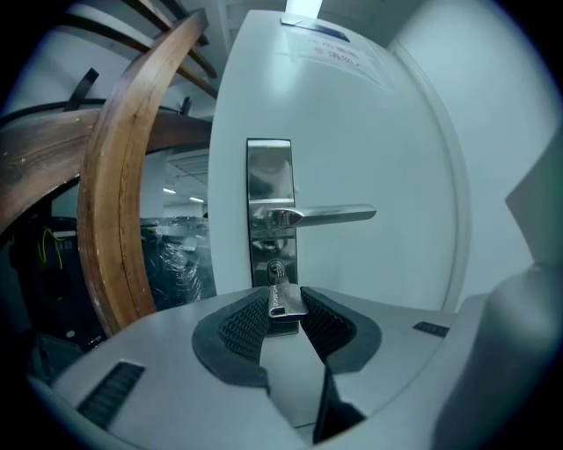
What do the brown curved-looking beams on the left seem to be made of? Wood
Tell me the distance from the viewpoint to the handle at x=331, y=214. around 0.135 meters
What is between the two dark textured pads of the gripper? A key
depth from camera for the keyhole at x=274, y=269 around 0.183 meters
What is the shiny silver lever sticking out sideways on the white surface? A door handle
